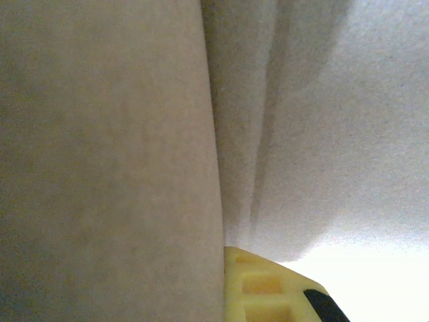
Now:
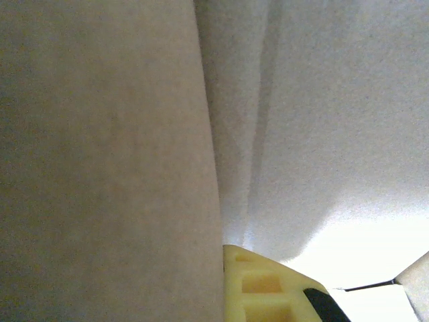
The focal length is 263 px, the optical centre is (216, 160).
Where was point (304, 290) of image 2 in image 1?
on the gripper
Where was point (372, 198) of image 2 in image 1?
[365, 224]
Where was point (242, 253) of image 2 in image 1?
moved
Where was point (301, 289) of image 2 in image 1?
on the gripper
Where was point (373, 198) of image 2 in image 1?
[367, 224]
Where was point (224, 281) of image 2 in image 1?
on the gripper
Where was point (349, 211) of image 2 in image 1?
[342, 235]
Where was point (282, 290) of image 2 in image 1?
on the gripper
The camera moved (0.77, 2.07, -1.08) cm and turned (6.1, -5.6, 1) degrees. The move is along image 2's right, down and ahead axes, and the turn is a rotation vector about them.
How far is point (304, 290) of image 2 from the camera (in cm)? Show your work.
Same point in image 1: it moves with the camera, so can't triangulate
Depth ≈ 6.2 cm
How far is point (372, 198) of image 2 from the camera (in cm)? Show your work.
Same point in image 1: (365, 224)
Lens distortion: small
Corrected for the turn = (365, 224) rotated by (-6.1, 5.6, -1) degrees = (408, 257)
Disparity in y = 257 − 198 = 59 px
Pixels from centre = 257 − 160 = 97 px
Depth = (focal length × move down − pixels from centre × move ahead) / disparity = (263 × 2.07 − 97 × (-1.08)) / 59 = (544.41 − (-104.76)) / 59 = 649.17 / 59 = 11.0 cm
